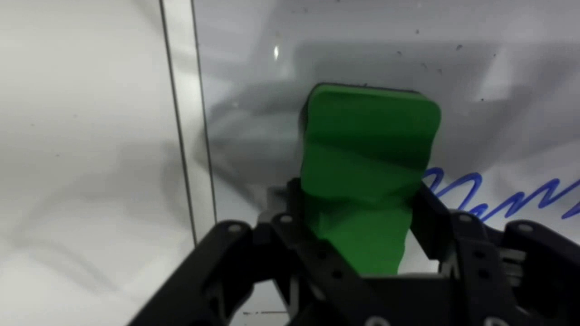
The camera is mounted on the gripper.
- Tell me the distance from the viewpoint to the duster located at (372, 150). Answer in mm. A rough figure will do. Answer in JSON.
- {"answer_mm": 142}
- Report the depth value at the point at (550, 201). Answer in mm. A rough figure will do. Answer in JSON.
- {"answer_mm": 177}
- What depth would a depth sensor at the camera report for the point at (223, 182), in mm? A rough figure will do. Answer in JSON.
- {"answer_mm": 170}
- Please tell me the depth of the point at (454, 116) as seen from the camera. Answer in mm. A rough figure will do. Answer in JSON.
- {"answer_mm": 158}
